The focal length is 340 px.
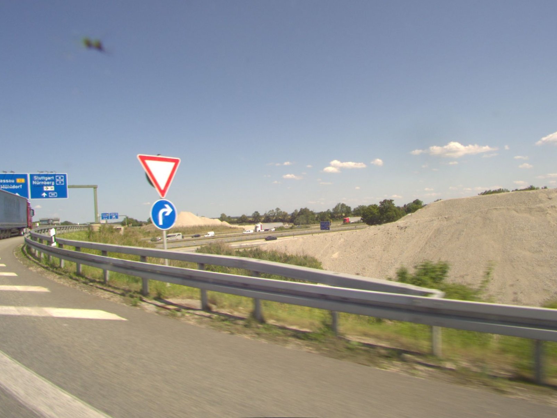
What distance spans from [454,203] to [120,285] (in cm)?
4353

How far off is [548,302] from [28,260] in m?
28.0

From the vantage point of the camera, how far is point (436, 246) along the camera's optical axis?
101ft

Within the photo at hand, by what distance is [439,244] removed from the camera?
30762 mm

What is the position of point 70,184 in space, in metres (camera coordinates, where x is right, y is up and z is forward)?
(-35.11, 3.92, 57.77)

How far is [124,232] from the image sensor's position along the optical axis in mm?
57012

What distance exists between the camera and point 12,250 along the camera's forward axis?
17.2 metres

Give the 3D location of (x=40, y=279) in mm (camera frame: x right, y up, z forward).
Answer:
(-6400, -1809, 9143)

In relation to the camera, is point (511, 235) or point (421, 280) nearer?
point (421, 280)

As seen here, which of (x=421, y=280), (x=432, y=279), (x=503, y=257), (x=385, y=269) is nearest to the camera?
(x=421, y=280)

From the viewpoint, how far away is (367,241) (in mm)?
40352

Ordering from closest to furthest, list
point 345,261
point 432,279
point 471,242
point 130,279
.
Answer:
point 432,279 < point 130,279 < point 471,242 < point 345,261

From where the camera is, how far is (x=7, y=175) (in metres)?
54.3

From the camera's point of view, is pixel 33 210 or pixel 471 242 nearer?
pixel 471 242

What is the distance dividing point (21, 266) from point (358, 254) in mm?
32709

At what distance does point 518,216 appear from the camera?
2805 centimetres

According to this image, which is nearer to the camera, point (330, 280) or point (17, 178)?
point (330, 280)

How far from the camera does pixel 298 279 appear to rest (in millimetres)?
38882

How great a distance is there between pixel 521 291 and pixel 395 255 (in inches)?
493

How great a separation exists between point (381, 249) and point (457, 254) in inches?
369

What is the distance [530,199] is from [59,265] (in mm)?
42121

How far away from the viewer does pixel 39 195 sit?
183 feet

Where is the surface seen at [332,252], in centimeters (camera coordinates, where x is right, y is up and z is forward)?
(706, -546, 4465)
